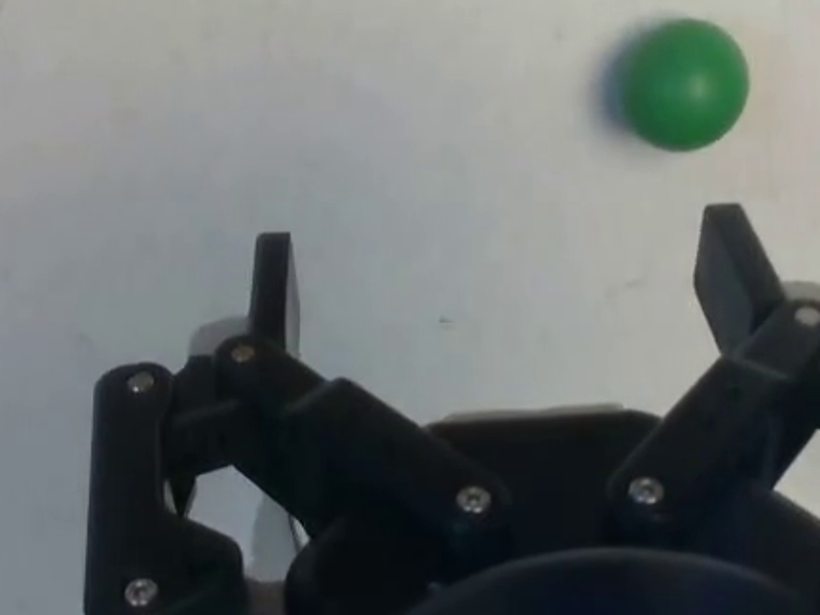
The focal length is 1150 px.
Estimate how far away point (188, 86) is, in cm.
41.8
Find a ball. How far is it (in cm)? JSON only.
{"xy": [682, 86], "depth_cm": 38.0}
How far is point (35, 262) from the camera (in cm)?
46.0
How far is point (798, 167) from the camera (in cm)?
44.0
